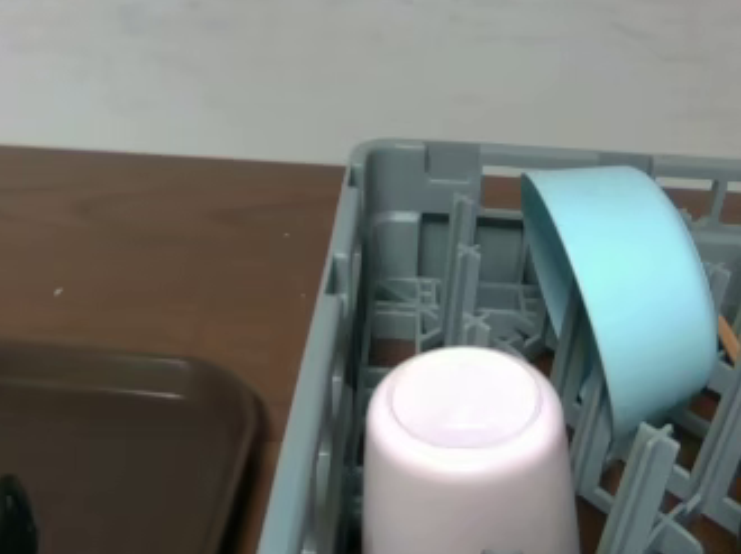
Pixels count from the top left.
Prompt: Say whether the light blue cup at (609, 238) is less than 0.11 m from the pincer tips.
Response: no

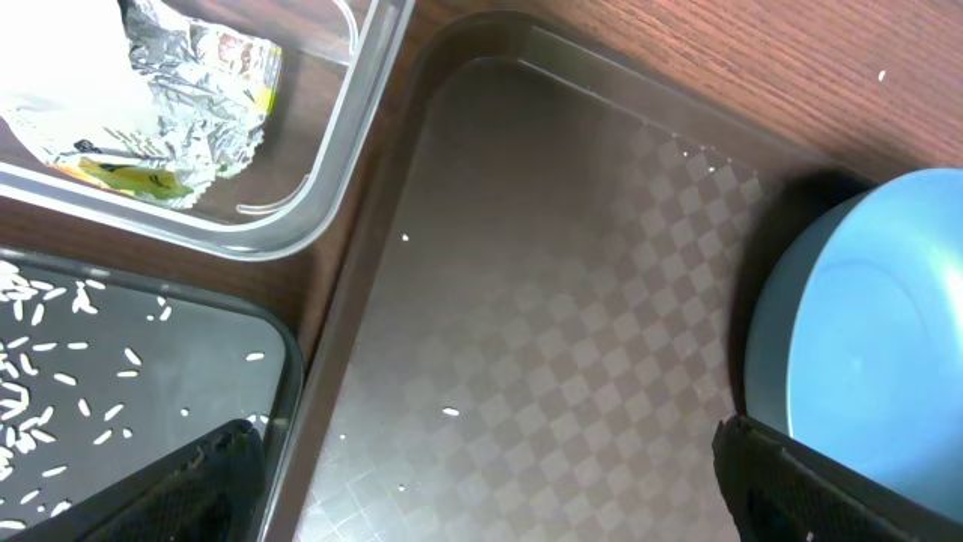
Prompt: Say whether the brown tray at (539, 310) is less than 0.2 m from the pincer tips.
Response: yes

